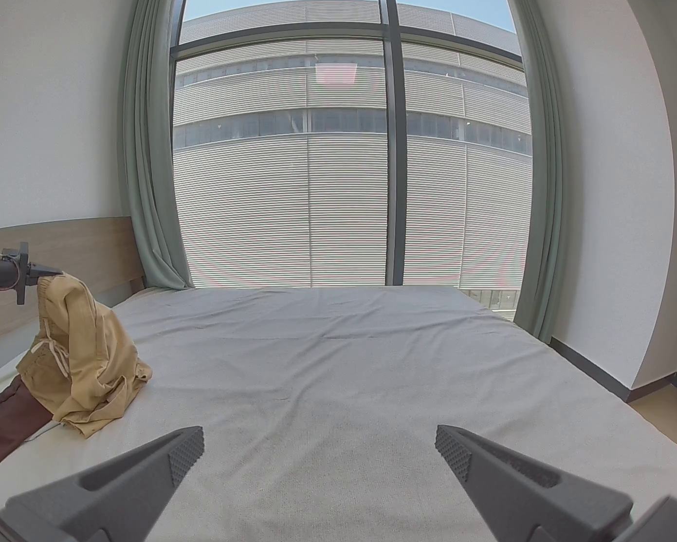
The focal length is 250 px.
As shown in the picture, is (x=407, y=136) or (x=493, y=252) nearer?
(x=407, y=136)

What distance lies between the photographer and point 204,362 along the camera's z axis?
24.18 inches

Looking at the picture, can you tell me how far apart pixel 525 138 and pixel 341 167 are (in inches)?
50.35

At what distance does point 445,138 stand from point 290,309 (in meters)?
1.350

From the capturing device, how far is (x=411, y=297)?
1245 mm

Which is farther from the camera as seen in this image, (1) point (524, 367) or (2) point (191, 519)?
(1) point (524, 367)

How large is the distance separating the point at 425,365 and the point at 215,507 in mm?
570

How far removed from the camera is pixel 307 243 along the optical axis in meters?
1.543

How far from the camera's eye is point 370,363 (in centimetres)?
64.0

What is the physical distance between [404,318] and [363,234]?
29.08 inches

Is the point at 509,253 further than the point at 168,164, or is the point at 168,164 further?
the point at 509,253

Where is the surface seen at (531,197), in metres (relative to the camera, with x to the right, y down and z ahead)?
(1.238, -0.497, 1.392)

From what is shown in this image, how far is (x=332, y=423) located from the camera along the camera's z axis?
1.380 ft

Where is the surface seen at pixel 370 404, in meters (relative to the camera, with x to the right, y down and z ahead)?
(0.070, 0.274, 0.478)

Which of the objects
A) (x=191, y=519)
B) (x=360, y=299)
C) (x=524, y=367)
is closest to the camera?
(x=191, y=519)

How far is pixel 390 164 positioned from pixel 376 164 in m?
0.087

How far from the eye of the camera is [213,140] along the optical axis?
1378 mm

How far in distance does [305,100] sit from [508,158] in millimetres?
1329

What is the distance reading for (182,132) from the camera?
4.407ft

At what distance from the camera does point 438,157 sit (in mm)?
1425

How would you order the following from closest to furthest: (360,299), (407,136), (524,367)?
(524,367)
(360,299)
(407,136)

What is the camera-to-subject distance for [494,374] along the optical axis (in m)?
0.571

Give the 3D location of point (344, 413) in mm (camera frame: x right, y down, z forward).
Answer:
(15, 279, 449)
